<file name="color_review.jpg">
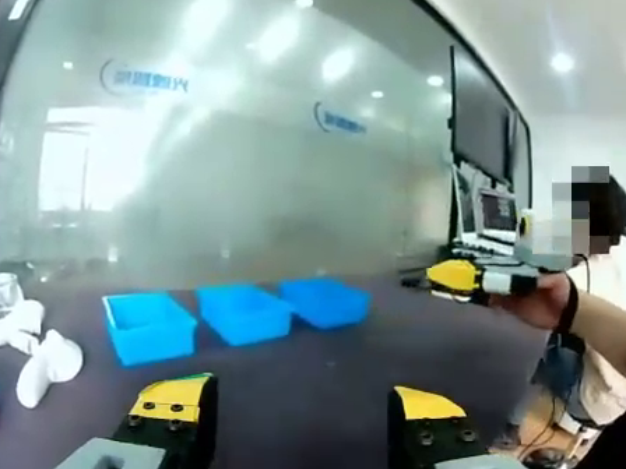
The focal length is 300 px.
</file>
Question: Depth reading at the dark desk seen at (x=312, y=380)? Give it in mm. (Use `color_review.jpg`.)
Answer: The dark desk seen at (x=312, y=380) sits about 335 mm away.

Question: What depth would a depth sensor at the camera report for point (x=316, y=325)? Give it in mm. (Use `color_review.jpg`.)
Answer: Its depth is about 514 mm.

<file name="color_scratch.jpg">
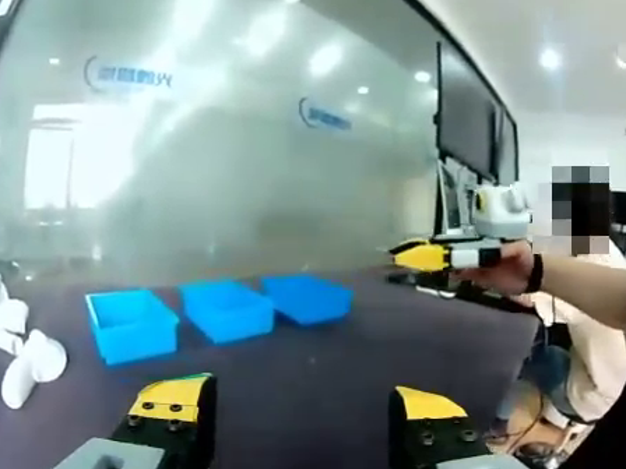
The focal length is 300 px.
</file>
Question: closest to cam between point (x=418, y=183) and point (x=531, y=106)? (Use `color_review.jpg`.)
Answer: Point (x=418, y=183) sits closer.

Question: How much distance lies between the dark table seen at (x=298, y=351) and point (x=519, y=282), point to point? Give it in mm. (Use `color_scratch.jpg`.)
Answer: Roughly 325 mm.

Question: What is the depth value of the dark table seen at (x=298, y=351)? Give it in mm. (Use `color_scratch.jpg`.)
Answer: About 408 mm from the camera.

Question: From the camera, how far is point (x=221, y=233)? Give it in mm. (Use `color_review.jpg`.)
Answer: 757 mm.

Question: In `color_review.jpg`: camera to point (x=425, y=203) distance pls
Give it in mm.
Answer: Roughly 1345 mm from the viewpoint.

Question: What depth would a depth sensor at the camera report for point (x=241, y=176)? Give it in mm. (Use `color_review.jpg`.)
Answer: Roughly 774 mm.

